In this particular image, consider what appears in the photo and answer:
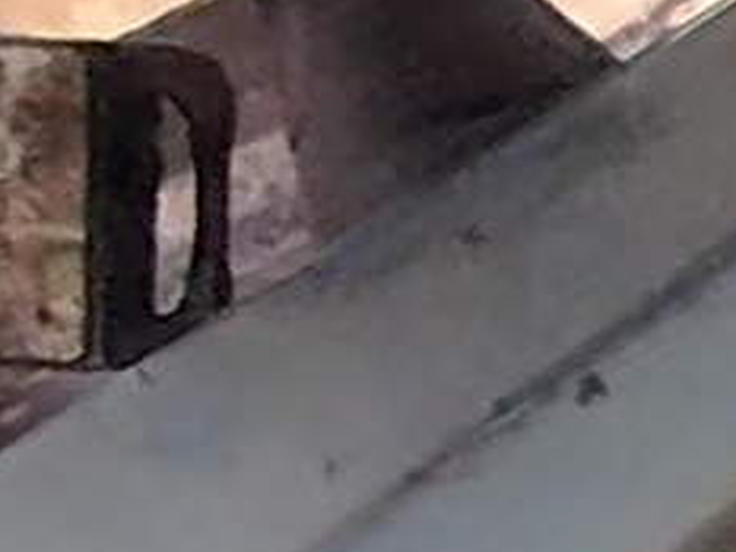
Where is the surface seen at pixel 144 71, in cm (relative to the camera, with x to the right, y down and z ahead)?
(-4.9, -4.5, 39.8)

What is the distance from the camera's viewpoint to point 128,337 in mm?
403

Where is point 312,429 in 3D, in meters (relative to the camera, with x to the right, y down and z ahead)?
(-0.010, 0.027, 0.314)

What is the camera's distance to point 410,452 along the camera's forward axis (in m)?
0.311

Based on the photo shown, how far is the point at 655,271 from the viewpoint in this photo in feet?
1.121

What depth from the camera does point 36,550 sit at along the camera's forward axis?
0.295m

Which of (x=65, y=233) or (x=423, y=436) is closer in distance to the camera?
(x=423, y=436)

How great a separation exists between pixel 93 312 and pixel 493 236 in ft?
0.324

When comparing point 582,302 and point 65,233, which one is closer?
point 582,302

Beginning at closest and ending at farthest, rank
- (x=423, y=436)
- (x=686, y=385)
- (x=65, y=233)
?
(x=686, y=385), (x=423, y=436), (x=65, y=233)

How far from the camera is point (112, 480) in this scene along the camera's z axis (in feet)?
1.000

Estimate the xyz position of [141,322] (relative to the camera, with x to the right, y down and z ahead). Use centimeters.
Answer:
(-5.1, 1.0, 40.9)

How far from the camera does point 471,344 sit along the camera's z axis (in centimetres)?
32.6

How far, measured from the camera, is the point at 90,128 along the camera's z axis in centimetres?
39.1

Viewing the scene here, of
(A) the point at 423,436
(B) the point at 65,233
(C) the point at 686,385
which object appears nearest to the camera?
(C) the point at 686,385

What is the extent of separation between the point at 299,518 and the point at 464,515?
0.153ft

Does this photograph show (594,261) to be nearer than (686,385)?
No

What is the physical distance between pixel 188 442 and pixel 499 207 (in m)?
0.080

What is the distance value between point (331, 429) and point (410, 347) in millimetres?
23

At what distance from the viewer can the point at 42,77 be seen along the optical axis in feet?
1.291

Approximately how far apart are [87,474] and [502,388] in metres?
0.074

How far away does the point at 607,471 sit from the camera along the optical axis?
0.882ft
